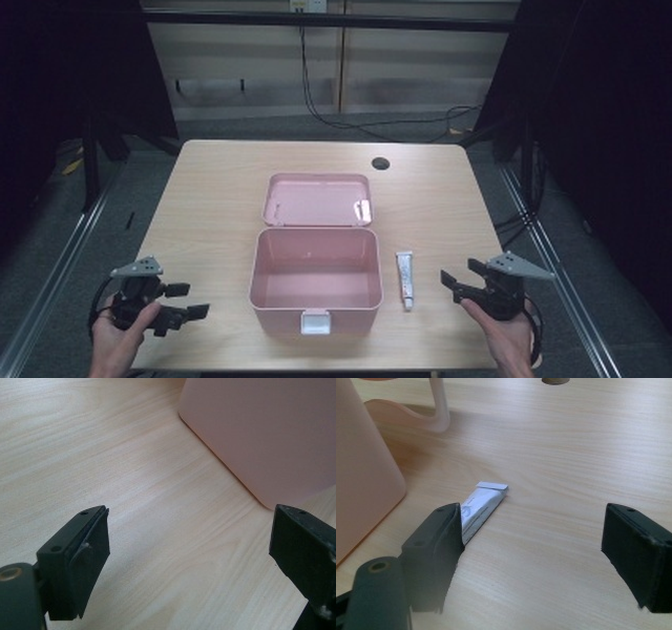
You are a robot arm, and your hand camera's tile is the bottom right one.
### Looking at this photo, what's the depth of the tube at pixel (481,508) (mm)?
Approximately 199 millimeters.

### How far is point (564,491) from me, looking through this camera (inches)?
Approximately 8.6 inches.

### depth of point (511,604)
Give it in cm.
Approximately 15.6 centimeters.

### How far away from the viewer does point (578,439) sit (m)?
Approximately 0.265 meters.

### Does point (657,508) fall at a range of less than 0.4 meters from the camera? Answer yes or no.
Yes.

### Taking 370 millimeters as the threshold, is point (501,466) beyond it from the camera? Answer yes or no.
No.

